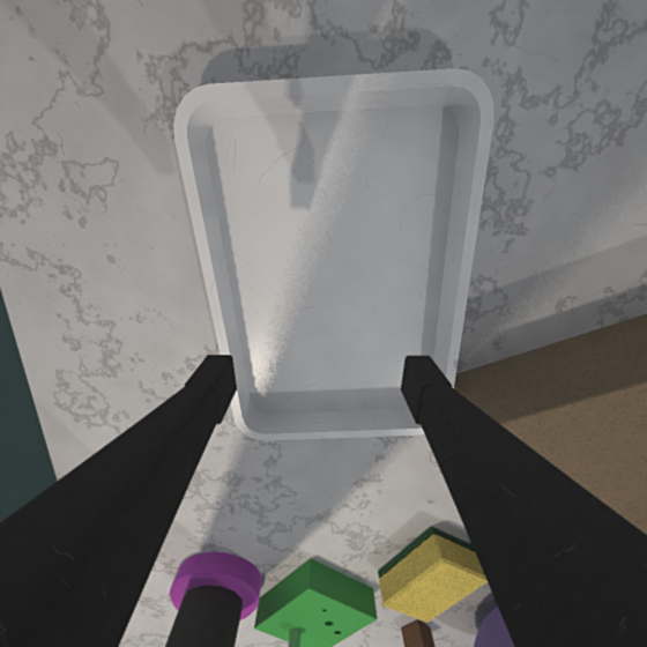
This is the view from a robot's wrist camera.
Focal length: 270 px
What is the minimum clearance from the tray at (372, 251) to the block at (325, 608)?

18.1 centimeters

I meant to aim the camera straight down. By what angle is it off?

22 degrees

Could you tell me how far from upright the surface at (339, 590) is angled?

0 degrees

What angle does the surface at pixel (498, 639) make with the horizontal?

60 degrees

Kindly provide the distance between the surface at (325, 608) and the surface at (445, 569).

12.8 centimeters

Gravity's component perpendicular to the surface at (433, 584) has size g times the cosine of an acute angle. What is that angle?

0 degrees

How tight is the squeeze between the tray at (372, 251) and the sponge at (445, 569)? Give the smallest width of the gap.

13.9 centimeters

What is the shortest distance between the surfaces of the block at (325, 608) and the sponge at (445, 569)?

2.6 centimeters

